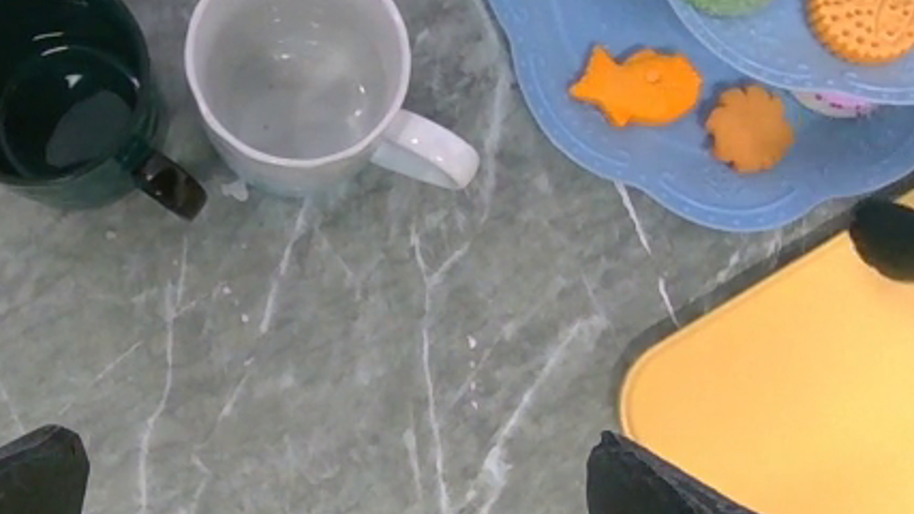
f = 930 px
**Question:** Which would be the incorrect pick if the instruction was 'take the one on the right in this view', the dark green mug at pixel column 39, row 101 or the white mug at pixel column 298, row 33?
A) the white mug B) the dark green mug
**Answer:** B)

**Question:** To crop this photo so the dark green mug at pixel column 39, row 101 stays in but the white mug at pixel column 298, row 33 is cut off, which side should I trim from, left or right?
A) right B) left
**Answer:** A)

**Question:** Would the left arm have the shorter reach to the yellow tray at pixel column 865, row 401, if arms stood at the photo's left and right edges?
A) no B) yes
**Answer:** A)

